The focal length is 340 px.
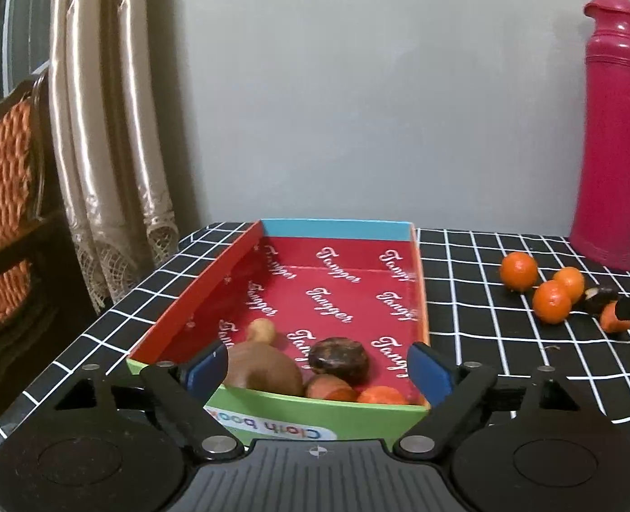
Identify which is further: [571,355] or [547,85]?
[547,85]

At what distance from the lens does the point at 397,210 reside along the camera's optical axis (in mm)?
523

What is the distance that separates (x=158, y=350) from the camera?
7.79 inches

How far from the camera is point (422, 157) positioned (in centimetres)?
47.9

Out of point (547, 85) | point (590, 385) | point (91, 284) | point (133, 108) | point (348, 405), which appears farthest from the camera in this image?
point (91, 284)

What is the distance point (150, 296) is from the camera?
351 mm

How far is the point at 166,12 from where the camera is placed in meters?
0.473

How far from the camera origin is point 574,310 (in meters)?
0.268

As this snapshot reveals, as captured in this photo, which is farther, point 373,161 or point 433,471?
point 373,161

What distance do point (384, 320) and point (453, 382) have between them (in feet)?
0.650

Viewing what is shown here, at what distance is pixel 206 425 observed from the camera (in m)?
0.065

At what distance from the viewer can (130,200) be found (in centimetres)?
54.0

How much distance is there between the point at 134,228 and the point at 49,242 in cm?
19.9

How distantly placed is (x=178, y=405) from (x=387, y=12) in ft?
1.754

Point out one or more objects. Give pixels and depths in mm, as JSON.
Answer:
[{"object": "cardboard box", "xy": [423, 297], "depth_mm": 214}, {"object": "glossy dark round fruit", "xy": [339, 359], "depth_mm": 209}]

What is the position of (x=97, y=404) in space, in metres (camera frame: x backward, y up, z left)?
(-0.065, -0.036, 0.054)

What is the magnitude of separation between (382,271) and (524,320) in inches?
6.41

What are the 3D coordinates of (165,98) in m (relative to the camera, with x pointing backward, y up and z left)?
(-0.548, 0.302, 0.284)
